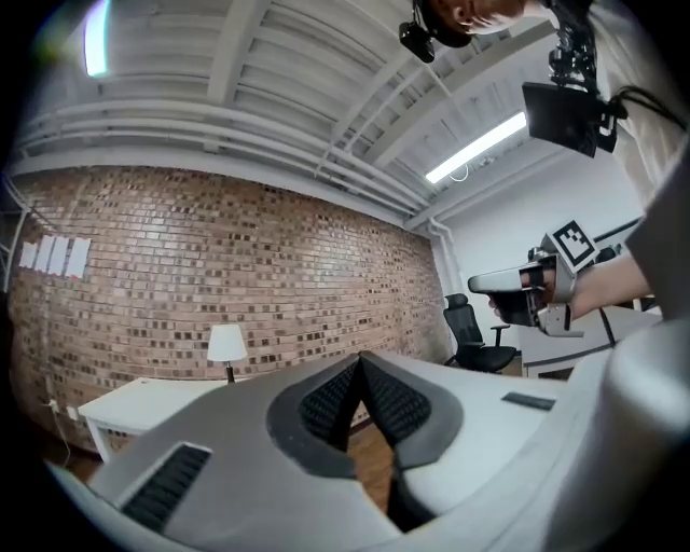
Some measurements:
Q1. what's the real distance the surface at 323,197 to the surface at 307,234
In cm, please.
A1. About 51.7 centimetres.

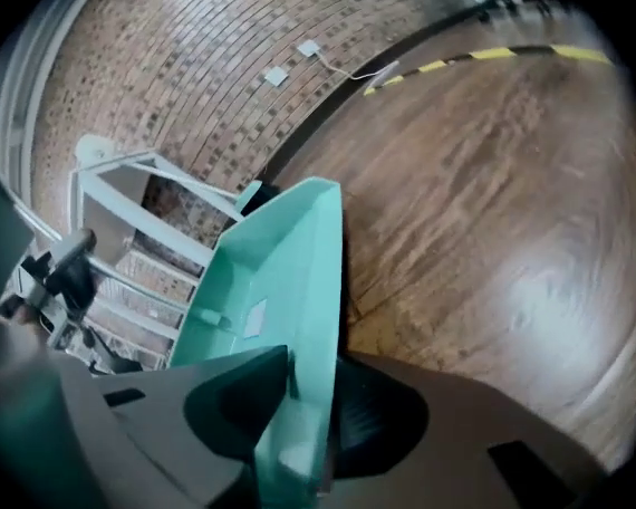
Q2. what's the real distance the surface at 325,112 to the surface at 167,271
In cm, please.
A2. About 148.4 centimetres.

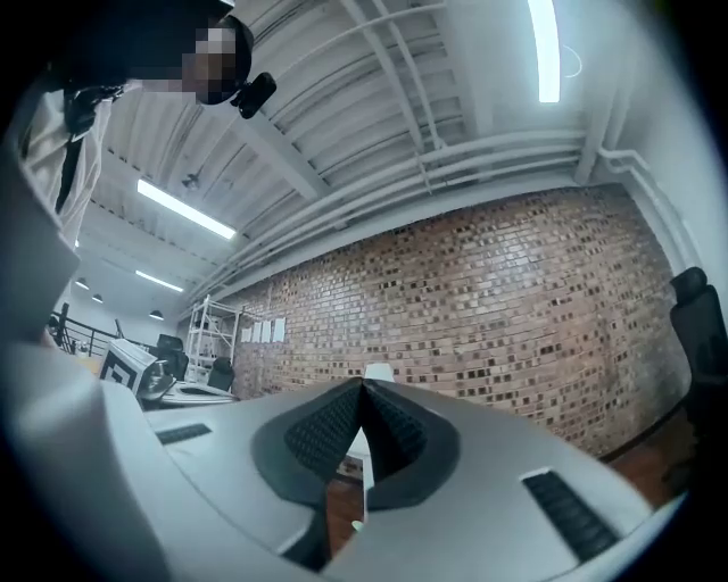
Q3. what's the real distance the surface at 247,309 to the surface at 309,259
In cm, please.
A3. About 143.8 centimetres.

